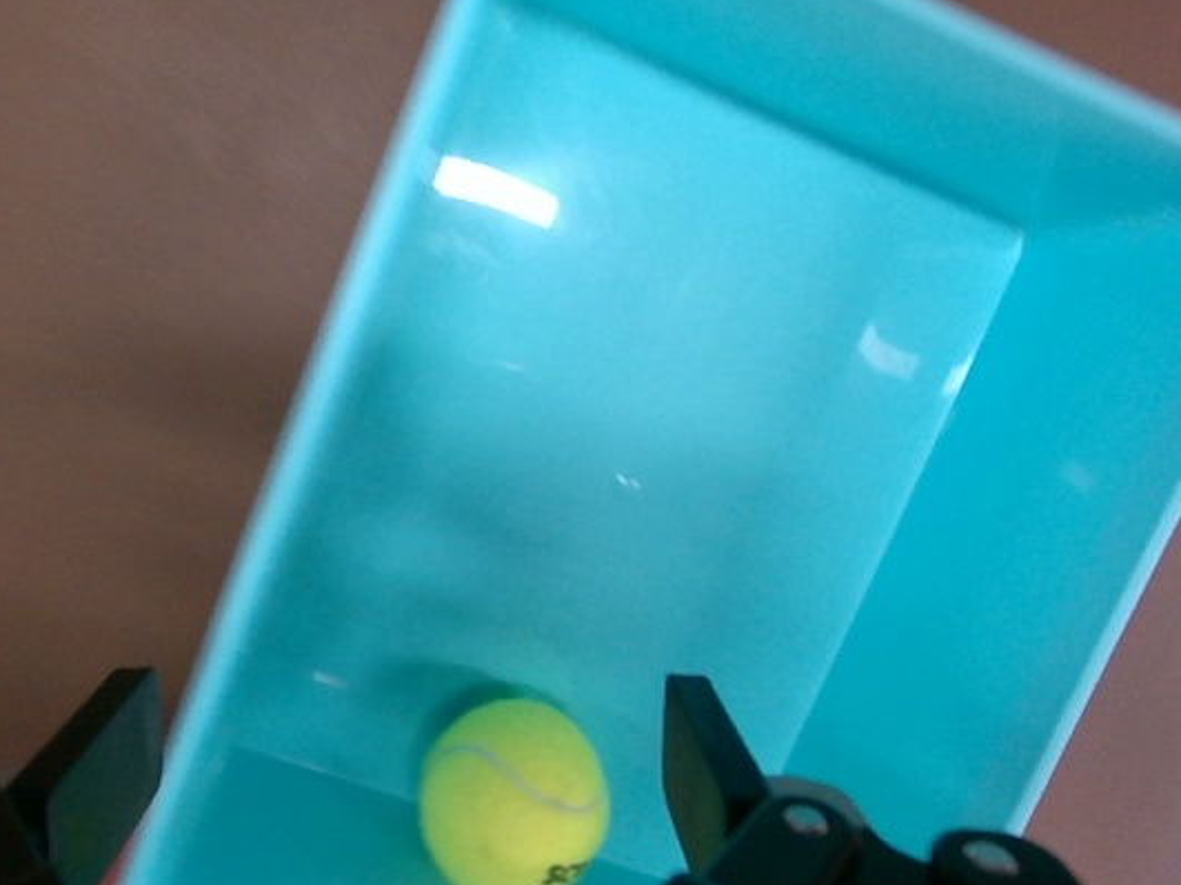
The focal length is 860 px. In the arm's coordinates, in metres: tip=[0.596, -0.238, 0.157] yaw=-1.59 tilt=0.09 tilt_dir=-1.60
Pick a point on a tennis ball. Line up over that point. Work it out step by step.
Tennis ball: at (511, 799)
Where the gripper would land: (405, 494)
Gap right in the image ≈ 0.033 m
Gap up in the image ≈ -0.094 m
Image right, in the arm's axes = (cos(yaw), sin(yaw)) = (cos(-1.59), sin(-1.59)) = (-0.019, -1.000)
Image up, in the arm's axes = (-sin(yaw), cos(yaw)) = (1.000, -0.019)
Move = gap right × image right + gap up × image up = 0.033 × (-0.019, -1.000) + (-0.094) × (1.000, -0.019) = (-0.095, -0.031) m
New position = tip + move = (0.596, -0.238) + (-0.095, -0.031) = (0.501, -0.269) m
Distance to move = √((-0.095)² + (-0.031)²) = 0.100 m
Lined up before the move (within 0.02 m)? 0.100 ≥ 0.02, so no
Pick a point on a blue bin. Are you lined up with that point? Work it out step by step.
Blue bin: at (749, 358)
Where the gripper would land: (405, 494)
Gap right in the image ≈ 0.130 m
Gap up in the image ≈ 0.049 m
Image right, in the arm's axes = (cos(yaw), sin(yaw)) = (cos(-1.59), sin(-1.59)) = (-0.019, -1.000)
Image up, in the arm's axes = (-sin(yaw), cos(yaw)) = (1.000, -0.019)
Move = gap right × image right + gap up × image up = 0.130 × (-0.019, -1.000) + 0.049 × (1.000, -0.019) = (0.047, -0.131) m
New position = tip + move = (0.596, -0.238) + (0.047, -0.131) = (0.643, -0.369) m
Distance to move = √(0.047² + (-0.131)²) = 0.139 m
Lined up (within 0.02 m)? 0.139 ≥ 0.02, so no
